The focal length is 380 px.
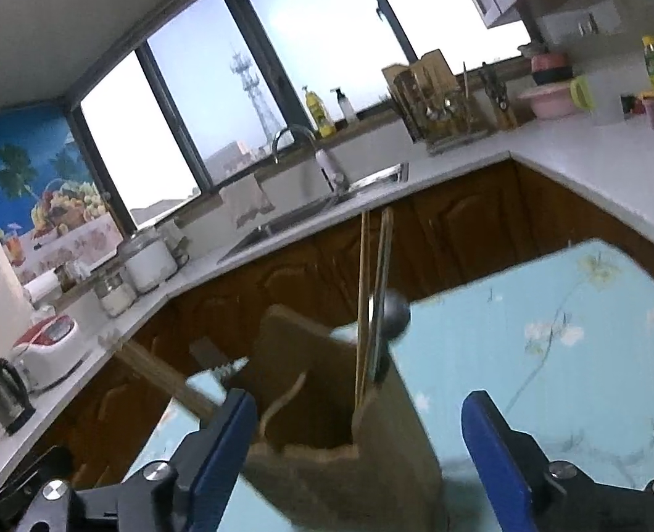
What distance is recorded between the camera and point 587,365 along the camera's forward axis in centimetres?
28.7

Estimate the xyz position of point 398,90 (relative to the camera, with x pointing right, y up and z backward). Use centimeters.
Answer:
(27.1, 70.6, -138.8)

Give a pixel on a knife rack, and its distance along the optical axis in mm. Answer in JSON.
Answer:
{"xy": [440, 107], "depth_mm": 1355}

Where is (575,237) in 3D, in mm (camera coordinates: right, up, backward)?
(535, 71, -695)

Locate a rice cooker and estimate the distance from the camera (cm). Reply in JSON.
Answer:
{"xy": [45, 348], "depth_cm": 101.1}

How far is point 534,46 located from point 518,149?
0.881 metres

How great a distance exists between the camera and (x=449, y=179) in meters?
1.132

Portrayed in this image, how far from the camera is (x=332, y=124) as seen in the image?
1.713 meters

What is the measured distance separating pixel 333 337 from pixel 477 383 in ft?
0.637

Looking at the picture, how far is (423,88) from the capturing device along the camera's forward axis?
1.351 m

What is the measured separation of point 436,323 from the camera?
19.09 inches

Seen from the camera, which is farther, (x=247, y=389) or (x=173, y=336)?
(x=173, y=336)

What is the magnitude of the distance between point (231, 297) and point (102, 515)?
4.719 ft

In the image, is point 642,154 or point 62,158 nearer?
point 642,154

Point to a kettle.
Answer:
(2,391)

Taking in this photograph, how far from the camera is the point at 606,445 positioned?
8.16 inches

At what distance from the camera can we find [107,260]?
80.26 inches

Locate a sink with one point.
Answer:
(311, 212)

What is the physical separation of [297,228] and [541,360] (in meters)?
1.073

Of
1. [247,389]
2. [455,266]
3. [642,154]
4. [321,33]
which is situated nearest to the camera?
[247,389]

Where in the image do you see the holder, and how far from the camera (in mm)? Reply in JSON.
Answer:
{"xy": [366, 477], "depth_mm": 203}

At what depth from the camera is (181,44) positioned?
1.821 metres

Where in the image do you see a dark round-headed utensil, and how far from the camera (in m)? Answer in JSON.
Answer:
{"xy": [397, 311], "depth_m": 0.236}
